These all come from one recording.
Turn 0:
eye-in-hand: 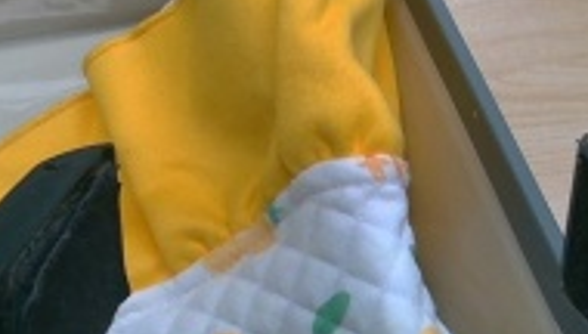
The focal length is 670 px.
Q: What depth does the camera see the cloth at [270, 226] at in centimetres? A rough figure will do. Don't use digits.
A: Seventeen centimetres
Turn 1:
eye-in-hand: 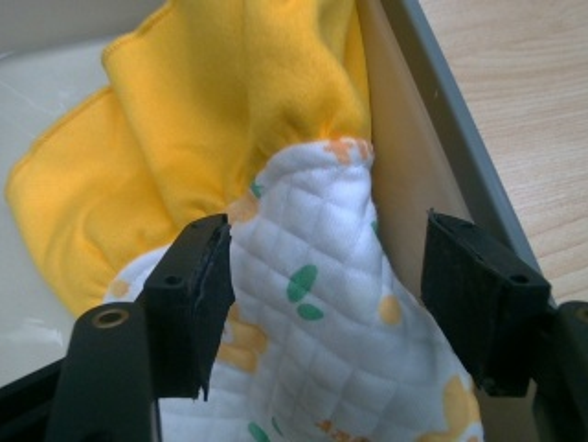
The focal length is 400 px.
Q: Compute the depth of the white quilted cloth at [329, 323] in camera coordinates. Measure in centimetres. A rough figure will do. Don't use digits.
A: Ten centimetres
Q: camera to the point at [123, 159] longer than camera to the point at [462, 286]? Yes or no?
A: Yes
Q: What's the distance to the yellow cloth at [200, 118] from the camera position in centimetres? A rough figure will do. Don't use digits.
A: Thirteen centimetres
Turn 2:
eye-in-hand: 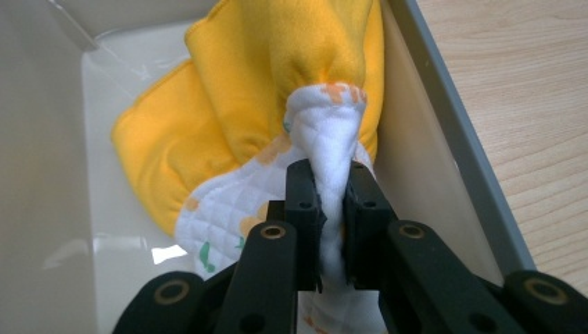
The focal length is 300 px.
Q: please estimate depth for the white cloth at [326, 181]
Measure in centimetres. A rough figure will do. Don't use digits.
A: Nine centimetres
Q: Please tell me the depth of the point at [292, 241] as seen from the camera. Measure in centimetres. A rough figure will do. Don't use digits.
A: Seven centimetres
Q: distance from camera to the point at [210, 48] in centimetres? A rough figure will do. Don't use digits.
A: Fourteen centimetres
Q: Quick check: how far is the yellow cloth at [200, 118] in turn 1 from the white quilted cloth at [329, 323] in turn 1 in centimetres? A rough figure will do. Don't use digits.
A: Eight centimetres
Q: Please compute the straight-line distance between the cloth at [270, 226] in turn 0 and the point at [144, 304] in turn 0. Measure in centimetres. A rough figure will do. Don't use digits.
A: Four centimetres
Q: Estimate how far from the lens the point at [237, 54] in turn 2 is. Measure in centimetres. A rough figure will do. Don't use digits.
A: Fourteen centimetres
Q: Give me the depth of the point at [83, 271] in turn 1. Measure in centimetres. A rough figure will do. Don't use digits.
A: Fourteen centimetres
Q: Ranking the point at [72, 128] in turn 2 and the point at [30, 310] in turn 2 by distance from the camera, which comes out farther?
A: The point at [72, 128] in turn 2
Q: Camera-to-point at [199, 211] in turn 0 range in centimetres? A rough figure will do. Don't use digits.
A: Eighteen centimetres
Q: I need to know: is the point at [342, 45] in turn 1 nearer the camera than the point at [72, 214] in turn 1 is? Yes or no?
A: Yes
